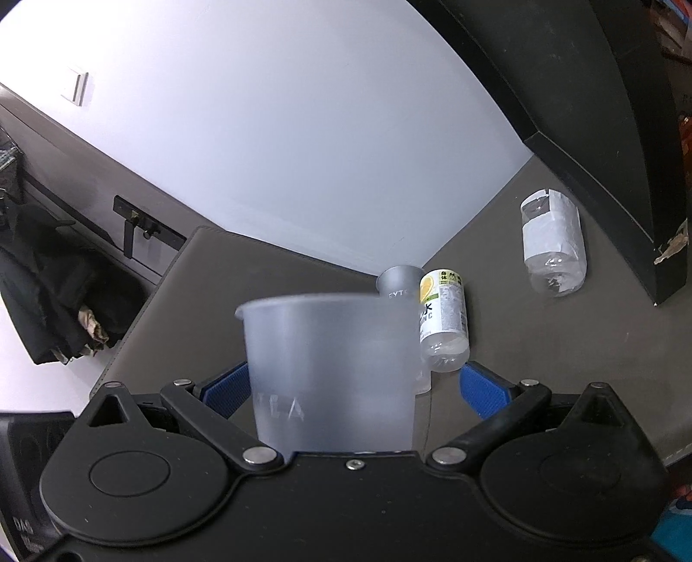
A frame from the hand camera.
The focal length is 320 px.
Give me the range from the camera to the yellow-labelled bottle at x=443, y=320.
~370 mm.
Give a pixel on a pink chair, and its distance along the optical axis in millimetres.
No pink chair visible.
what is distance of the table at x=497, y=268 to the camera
~394 mm.
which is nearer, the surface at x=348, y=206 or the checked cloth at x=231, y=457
Not found.
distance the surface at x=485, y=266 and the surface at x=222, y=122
~460 mm.
